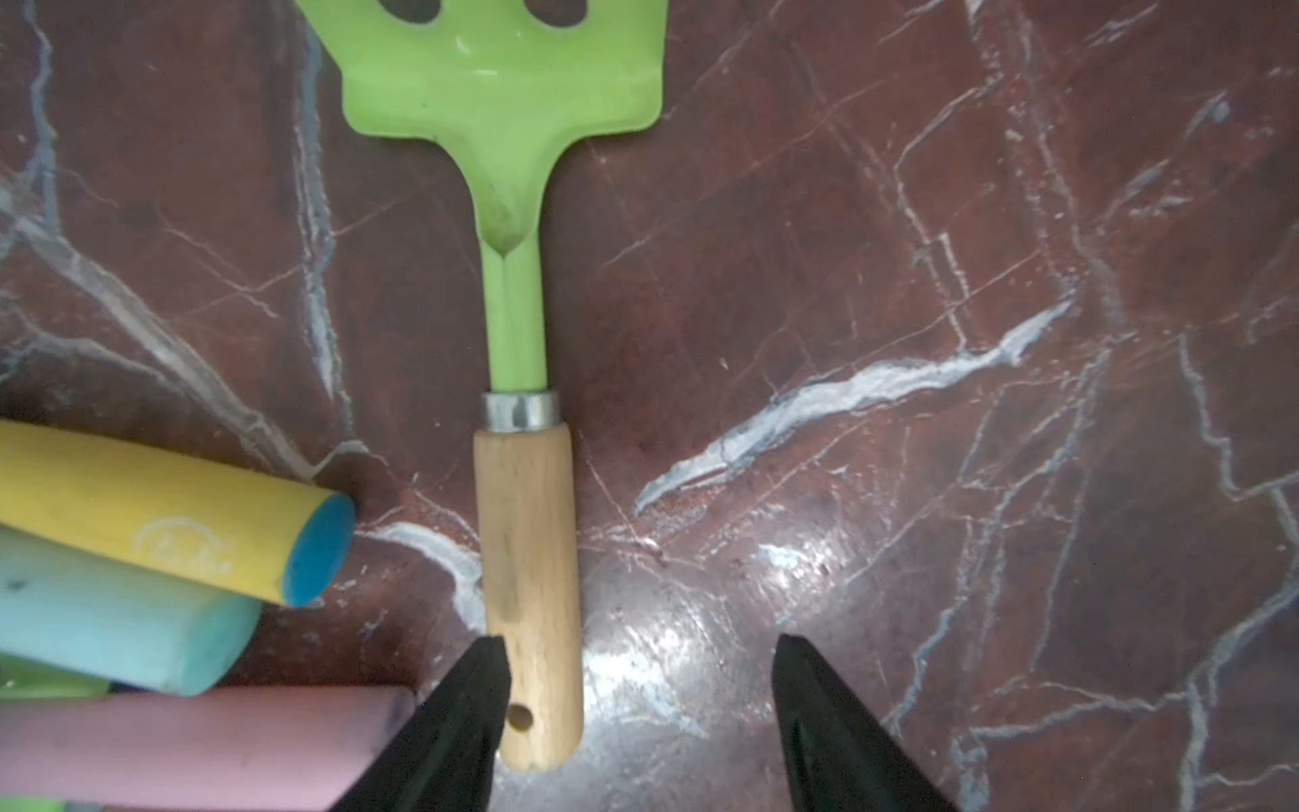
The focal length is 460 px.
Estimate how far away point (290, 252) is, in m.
0.113
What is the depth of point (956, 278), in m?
0.124
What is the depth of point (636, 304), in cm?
12.0
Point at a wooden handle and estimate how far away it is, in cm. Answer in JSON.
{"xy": [521, 463], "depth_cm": 10.3}
